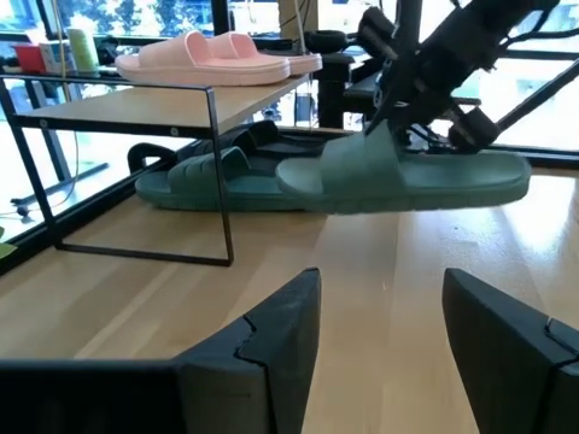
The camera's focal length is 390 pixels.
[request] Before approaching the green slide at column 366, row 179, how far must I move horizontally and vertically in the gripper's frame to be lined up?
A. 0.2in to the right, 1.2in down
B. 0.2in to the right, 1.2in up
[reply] A
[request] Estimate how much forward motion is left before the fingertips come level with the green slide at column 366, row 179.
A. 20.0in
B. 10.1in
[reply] B
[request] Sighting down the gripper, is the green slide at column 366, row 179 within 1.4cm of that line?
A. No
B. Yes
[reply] A
